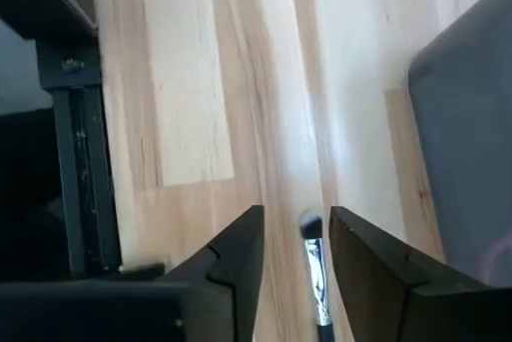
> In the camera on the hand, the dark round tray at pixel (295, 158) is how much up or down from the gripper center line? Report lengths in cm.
not visible
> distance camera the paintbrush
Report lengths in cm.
16.1 centimetres
